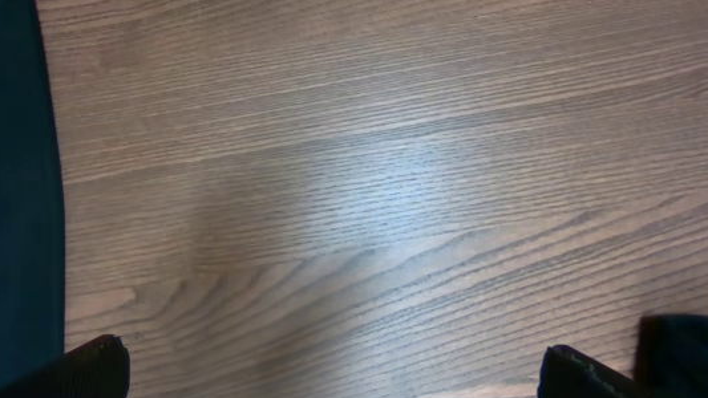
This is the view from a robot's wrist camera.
Where along the depth axis is pixel (698,189), counting from the camera, in inches? No need to be exact. Tell me briefly. The distance between the lens and pixel (698,189) is 14 inches.
Let me know the depth of pixel (113,175). (in inches) No need to be exact. Tell me briefly. The depth of pixel (113,175) is 13 inches.
How far into the scene is pixel (77,250), counting from the camera, in inches? No need to be exact. Tell me briefly. Pixel (77,250) has a depth from the camera of 13 inches.
Range to pixel (579,4), in inches? No need to be exact. Tell me briefly. From the viewpoint of this photo, pixel (579,4) is 14 inches away.
Is pixel (505,273) at less than 30 inches from the camera? Yes
Next, the distance between pixel (437,16) and pixel (113,175). (in inches) No need to be exact. Tell me briefly. The distance of pixel (437,16) from pixel (113,175) is about 11 inches.
How far apart are pixel (601,295) and pixel (579,4) in real space, point to point, in inches? No need to be exact. Tell me briefly. The real-world distance between pixel (601,295) and pixel (579,4) is approximately 9 inches.
What depth would a depth sensor at the camera report for pixel (601,295), in inches? No need to be exact. Tell me briefly. From the lens, pixel (601,295) is about 14 inches away.
